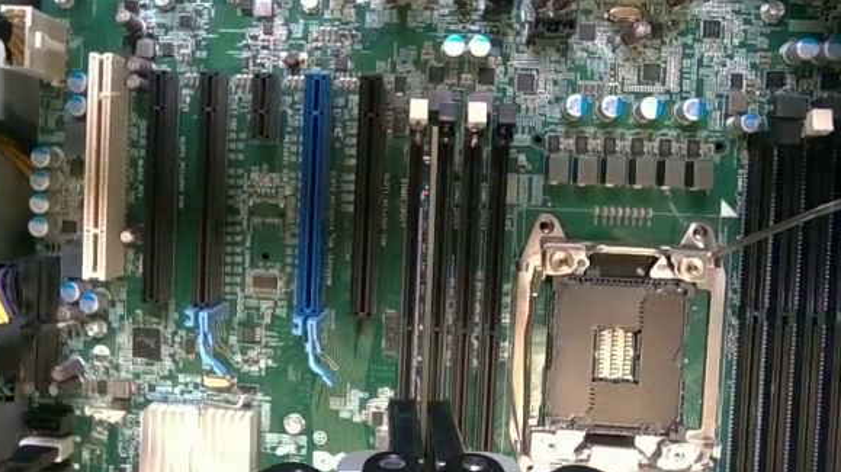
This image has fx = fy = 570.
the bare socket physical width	4.9 cm
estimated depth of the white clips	20.2 cm
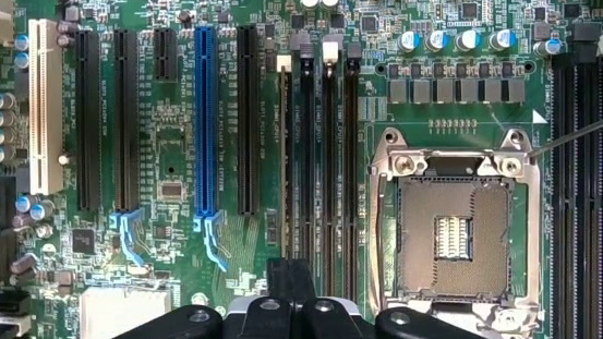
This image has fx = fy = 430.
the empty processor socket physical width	4.8 cm
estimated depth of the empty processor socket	20.0 cm
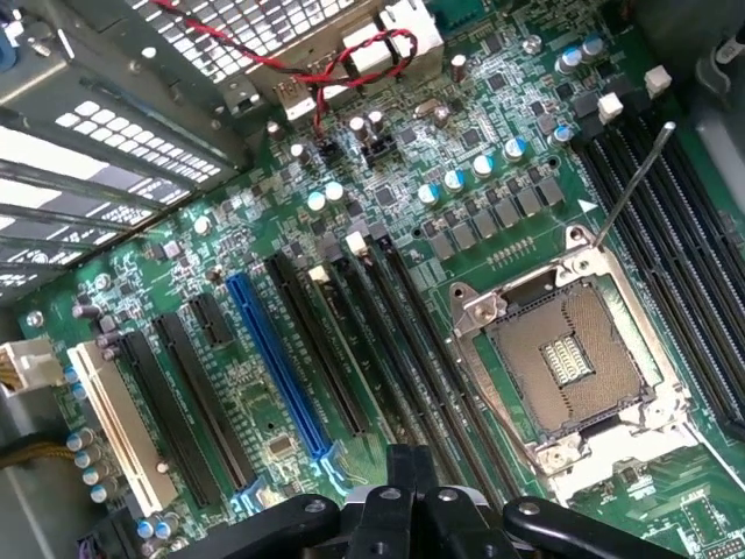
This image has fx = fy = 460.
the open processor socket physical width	7.7 cm
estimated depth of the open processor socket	20.1 cm
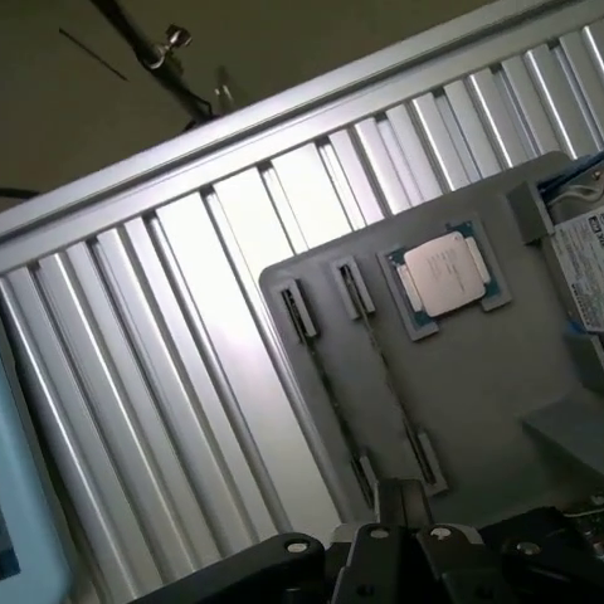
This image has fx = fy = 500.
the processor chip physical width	4.4 cm
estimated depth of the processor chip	29.1 cm
